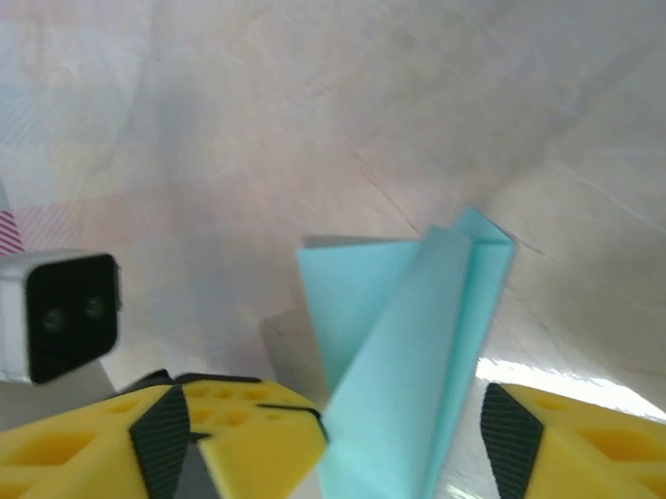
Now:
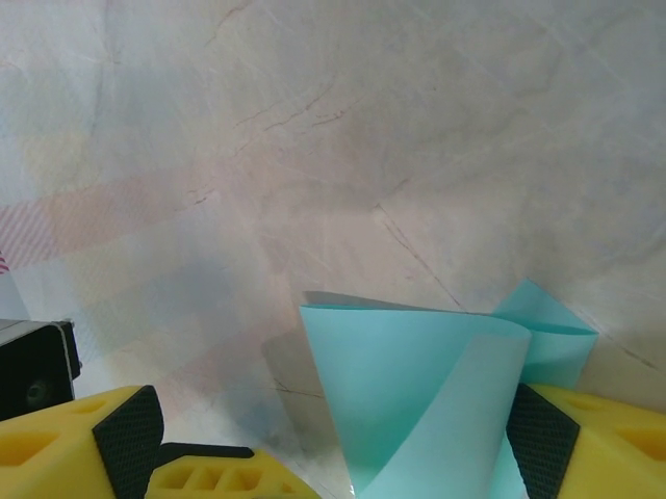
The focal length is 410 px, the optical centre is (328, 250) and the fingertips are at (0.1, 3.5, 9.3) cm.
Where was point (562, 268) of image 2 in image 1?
[485, 188]
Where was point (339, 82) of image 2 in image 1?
[330, 62]
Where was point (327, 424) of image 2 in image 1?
[313, 360]
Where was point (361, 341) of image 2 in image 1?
[342, 272]
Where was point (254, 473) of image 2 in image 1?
[260, 392]
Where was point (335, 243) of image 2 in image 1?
[324, 190]
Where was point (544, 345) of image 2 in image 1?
[479, 255]
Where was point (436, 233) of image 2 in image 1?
[397, 171]
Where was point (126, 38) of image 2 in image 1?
[168, 39]
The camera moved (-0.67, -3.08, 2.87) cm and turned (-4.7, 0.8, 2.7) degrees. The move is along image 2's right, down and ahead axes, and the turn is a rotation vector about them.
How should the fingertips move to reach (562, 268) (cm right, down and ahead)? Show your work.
In image 1: (485, 188)
Lens distortion: small
Corrected for the turn = (485, 188) rotated by (4.7, -0.8, -2.7) degrees = (477, 146)
Disparity in y = 146 - 268 = -122 px
Pixels from centre = 146 - 250 = -104 px
Depth = (focal length · move down - pixels from centre · move ahead) / disparity = (410 · (-3.08) - (-104) · 2.87) / (-122) = (-1262.8 - (-298.48)) / (-122) = -964.32 / (-122) = 7.9 cm
Right of the camera = (x - centre x) · depth / focal length = (562 - 328) · 7.9 / 410 = 4.5 cm
Down from the camera = (y - centre y) · depth / focal length = (268 - 250) · 7.9 / 410 = 0.3 cm
From the fingertips = (right, down, depth) - fingertips = (4.5, 0.3, 7.9) - (0.1, 3.5, 9.3) = (4.4, -3.2, -1.4) cm
Would closing now pinch that exact spot? no
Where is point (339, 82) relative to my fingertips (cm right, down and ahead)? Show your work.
In image 1: (330, 62)
Lens distortion: small
Corrected for the turn = (330, 62) rotated by (4.7, -0.8, -2.7) degrees = (314, 20)
Disparity in y = 20 - 82 = -62 px
Pixels from centre = 20 - 250 = -230 px
Depth = (focal length · move down - pixels from centre · move ahead) / disparity = (410 · (-3.08) - (-230) · 2.87) / (-62) = (-1262.8 - (-660.1)) / (-62) = -602.7 / (-62) = 9.7 cm
Right of the camera = (x - centre x) · depth / focal length = (339 - 328) · 9.7 / 410 = 0.3 cm
Down from the camera = (y - centre y) · depth / focal length = (82 - 250) · 9.7 / 410 = -4.0 cm
From the fingertips = (right, down, depth) - fingertips = (0.3, -4.0, 9.7) - (0.1, 3.5, 9.3) = (0.2, -7.5, 0.4) cm
Would closing now pinch that exact spot? no
